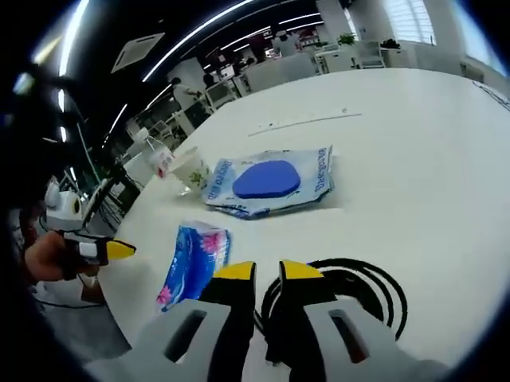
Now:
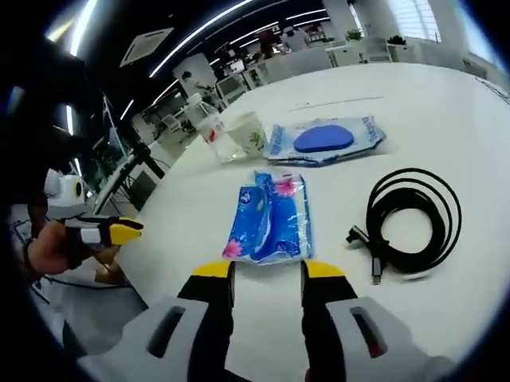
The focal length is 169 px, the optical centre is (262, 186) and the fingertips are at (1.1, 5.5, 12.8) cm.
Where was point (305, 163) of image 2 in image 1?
[237, 214]
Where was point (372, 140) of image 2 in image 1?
[318, 189]
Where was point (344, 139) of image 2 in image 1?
[288, 183]
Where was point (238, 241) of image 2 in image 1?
[170, 289]
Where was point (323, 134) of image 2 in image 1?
[265, 174]
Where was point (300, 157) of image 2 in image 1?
[233, 206]
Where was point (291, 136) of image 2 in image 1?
[235, 174]
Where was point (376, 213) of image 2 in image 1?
[271, 300]
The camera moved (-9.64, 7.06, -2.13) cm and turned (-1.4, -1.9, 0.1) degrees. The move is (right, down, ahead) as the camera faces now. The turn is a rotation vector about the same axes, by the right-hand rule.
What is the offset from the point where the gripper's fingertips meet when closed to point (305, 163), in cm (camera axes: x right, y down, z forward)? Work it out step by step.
In image 1: (237, 214)
Lens distortion: small
Without the rotation = (237, 214) rotated by (1.4, 1.9, -0.1) degrees = (243, 210)
Shift in x = 243 − 305 = -62 px
Pixels from centre = 243 − 262 = -19 px
Depth = (focal length × move right − pixels from centre × move ahead) ÷ shift = (169 × (-9.64) − (-19) × (-2.13)) ÷ (-62) = (-1629.16 − 40.47) ÷ (-62) = -1669.63 ÷ (-62) = 26.9 cm
Right of the camera ≈ 7.0 cm
Down from the camera ≈ -3.8 cm
Offset = (right, down, depth) − fingertips = (7.0, -3.8, 26.9) − (1.1, 5.5, 12.8) = (5.9, -9.3, 14.1) cm
Is that point where the fingertips would close? no
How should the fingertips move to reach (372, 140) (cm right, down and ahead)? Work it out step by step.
In image 1: (318, 189)
Lens distortion: too large to triangulate
Estimated depth ≈ 21.5 cm
Right of the camera ≈ 17.1 cm
Down from the camera ≈ -7.2 cm
Offset = (right, down, depth) − fingertips = (17.1, -7.2, 21.5) − (1.1, 5.5, 12.8) = (16.0, -12.7, 8.7) cm
Is that point where the fingertips would close? no
